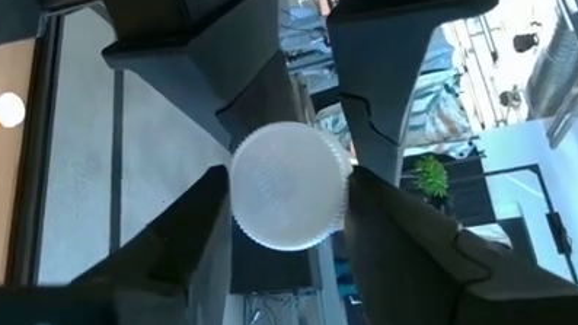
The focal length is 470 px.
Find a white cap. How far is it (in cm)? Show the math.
Location: (290, 165)
Edge pixels: (278, 250), (299, 123)
Apparent span = sqrt((299 - 278)**2 + (250 - 123)**2) = 129 px
Real span ~ 2.8 cm
Depth = focal length * real span / apparent span = 470 * 2.8 / 129 = 10.2 cm
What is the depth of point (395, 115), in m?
0.121
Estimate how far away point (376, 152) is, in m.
0.133
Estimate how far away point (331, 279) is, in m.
2.760
